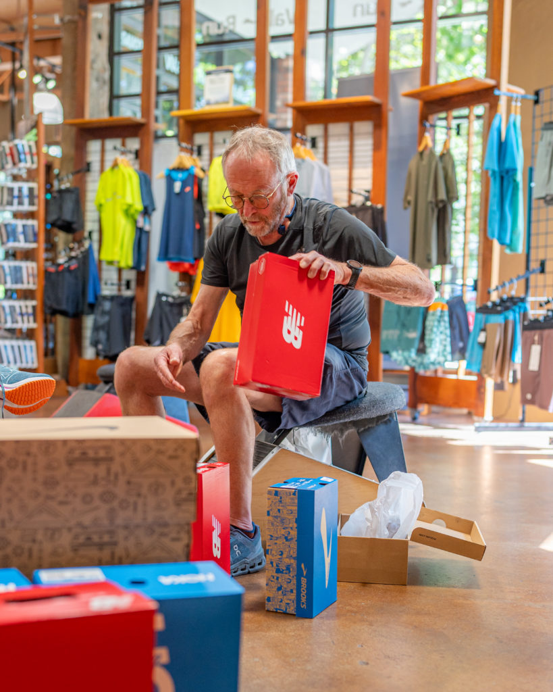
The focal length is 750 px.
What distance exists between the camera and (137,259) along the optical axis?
6738 millimetres

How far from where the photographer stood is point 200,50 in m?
7.14

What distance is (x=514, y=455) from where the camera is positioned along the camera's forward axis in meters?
4.16

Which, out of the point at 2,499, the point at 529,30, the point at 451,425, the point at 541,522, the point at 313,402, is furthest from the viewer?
the point at 529,30

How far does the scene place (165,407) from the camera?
338 cm

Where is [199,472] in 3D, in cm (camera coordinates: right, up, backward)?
(-17, -28, -163)

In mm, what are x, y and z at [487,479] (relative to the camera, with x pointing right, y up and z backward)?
(950, -600, -3371)

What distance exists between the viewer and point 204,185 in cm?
648

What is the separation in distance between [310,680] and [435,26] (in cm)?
556

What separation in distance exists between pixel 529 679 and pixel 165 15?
23.3 ft

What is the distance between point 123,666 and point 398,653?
2.45 ft

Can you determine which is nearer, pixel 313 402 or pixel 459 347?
pixel 313 402

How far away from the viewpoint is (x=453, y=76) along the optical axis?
7742 mm

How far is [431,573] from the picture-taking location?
1.99 metres

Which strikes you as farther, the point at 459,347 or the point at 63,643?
the point at 459,347

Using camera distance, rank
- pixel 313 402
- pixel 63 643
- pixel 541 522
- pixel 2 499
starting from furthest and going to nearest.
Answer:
pixel 541 522 → pixel 313 402 → pixel 2 499 → pixel 63 643

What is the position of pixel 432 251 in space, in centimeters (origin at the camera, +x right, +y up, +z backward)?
(119, 72, -571)

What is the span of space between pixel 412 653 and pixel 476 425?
12.2 feet

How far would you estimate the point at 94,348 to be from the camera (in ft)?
22.6

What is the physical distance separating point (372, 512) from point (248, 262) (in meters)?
0.81

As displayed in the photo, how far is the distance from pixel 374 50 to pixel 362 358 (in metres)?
5.18

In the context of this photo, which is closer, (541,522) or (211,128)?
(541,522)

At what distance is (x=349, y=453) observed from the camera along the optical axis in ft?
8.12
